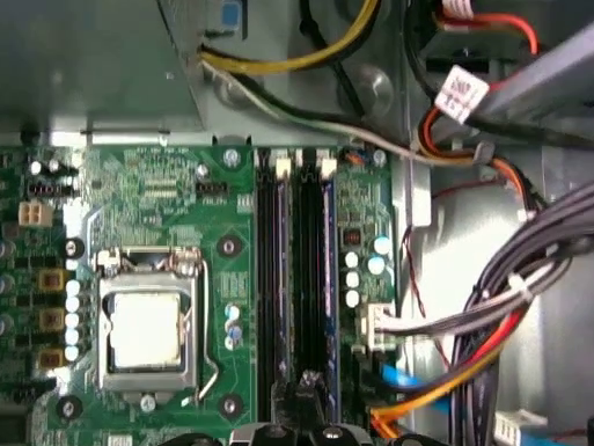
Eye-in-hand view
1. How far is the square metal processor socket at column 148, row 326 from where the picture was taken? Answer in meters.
0.208
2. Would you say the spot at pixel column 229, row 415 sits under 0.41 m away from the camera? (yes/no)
yes
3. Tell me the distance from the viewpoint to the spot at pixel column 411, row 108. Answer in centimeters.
24.0
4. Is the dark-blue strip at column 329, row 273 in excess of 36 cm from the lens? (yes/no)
no
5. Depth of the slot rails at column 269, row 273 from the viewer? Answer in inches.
8.6
